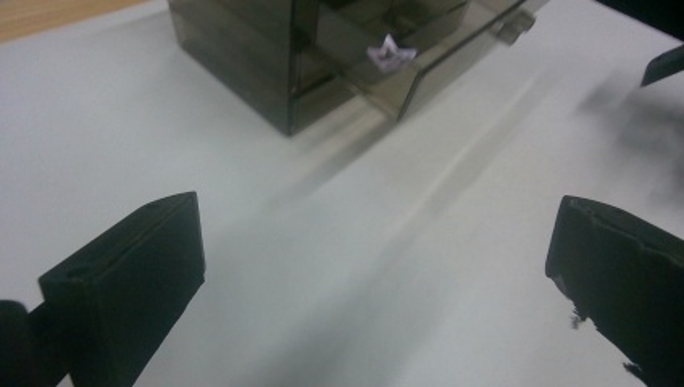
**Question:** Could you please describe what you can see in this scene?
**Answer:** A smoky, see-through box with an open drawer sits on a white surface, and a small pale, pointed item is in the drawer. Dark gripper fingers show at the left and right edges. Soft shadows fall across the surface, and a strip of wood tone shows in the top left corner.

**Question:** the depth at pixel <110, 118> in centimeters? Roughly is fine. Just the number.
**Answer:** 23

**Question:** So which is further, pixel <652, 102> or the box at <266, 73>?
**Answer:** pixel <652, 102>

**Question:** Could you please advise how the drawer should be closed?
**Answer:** Push its front gently inward.

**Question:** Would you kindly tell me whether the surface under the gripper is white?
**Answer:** Yes, the surface is white.

